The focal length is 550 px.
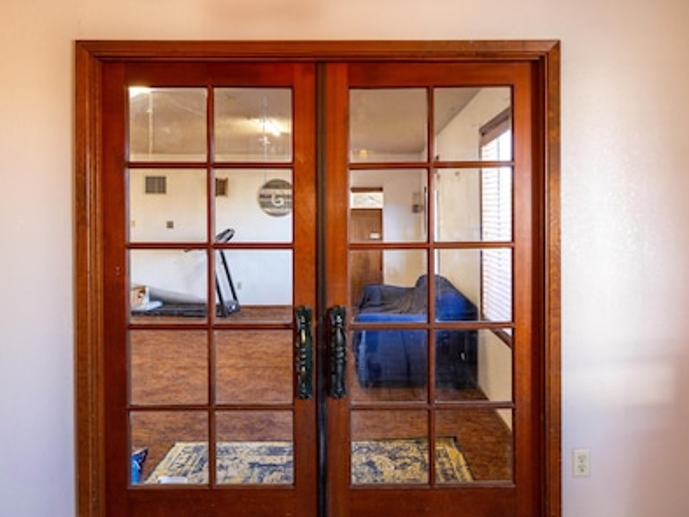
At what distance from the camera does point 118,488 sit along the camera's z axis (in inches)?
90.3

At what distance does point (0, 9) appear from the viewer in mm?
2074

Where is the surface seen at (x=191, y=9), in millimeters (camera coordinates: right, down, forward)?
(-617, -1005, 2110)

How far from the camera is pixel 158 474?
7.67ft

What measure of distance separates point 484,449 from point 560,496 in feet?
1.07

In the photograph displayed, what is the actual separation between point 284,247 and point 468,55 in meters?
1.08

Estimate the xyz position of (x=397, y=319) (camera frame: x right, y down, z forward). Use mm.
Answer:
(214, 249, 2299)

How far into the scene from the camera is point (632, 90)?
2.20m

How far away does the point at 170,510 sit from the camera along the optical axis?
91.1 inches

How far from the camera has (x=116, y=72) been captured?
2.16 meters

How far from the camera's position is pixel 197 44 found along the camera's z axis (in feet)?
6.91

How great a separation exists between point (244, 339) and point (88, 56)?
1303 millimetres

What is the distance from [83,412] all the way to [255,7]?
1.76 m

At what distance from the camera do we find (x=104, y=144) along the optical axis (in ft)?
7.14

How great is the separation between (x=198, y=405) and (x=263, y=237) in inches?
29.5

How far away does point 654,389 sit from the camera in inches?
90.6

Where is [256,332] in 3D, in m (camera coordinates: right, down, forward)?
(-0.37, 0.30, 2.28)

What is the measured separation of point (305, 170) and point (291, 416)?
1.02m
